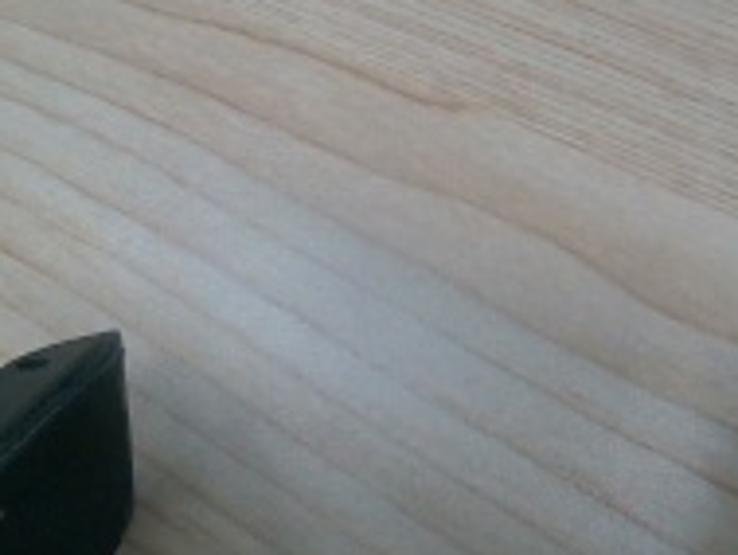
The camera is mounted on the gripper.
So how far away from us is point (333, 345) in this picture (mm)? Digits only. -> 110
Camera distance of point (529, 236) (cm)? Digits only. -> 11.9
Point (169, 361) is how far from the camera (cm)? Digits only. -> 10.9
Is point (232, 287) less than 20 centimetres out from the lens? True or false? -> true
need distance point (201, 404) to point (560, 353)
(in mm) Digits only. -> 46
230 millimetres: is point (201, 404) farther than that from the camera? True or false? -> false
